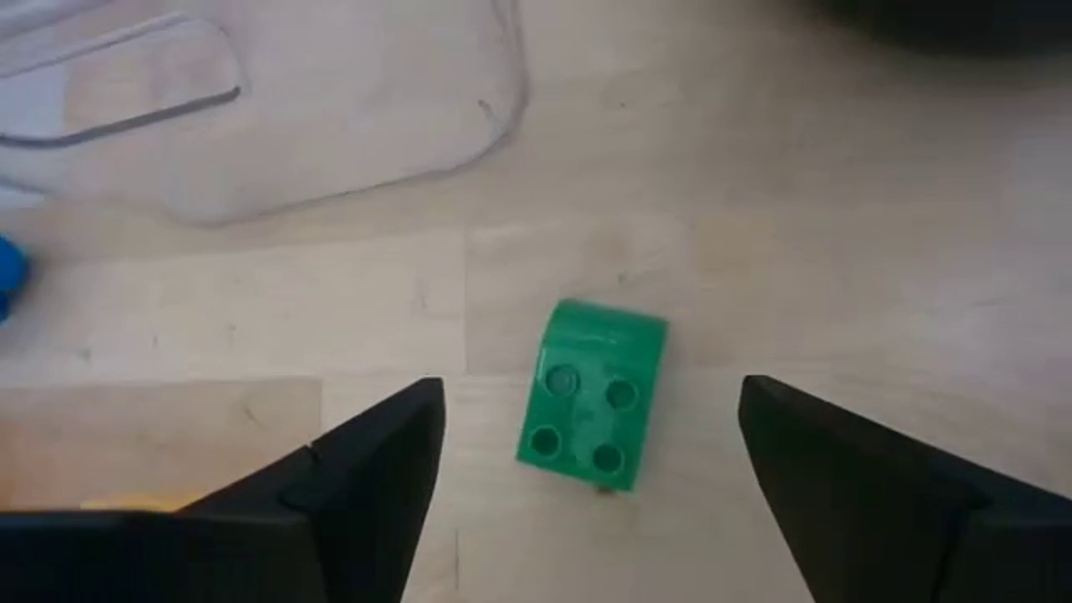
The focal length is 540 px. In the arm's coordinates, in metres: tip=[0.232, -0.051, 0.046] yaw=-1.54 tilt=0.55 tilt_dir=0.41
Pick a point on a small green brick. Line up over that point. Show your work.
Small green brick: at (590, 394)
Spot straight below the gripper: (609, 393)
Gap right in the picture ≈ -0.005 m
Gap up in the picture ≈ 0.000 m
Picture right, in the arm's axes = (cos(yaw), sin(yaw)) = (cos(-1.54), sin(-1.54)) = (0.031, -1.000)
Picture up, in the arm's axes = (-sin(yaw), cos(yaw)) = (1.000, 0.031)
Move = gap right × picture right + gap up × picture up = -0.005 × (0.031, -1.000) + 0.000 × (1.000, 0.031) = (0.000, 0.005) m
Target = tip + move = (0.232, -0.051) + (0.000, 0.005) = (0.232, -0.046) m
Distance to move = √(0.000² + 0.005²) = 0.005 m
Lined up to begin with (within 0.02 m)? 0.005 < 0.02, so yes
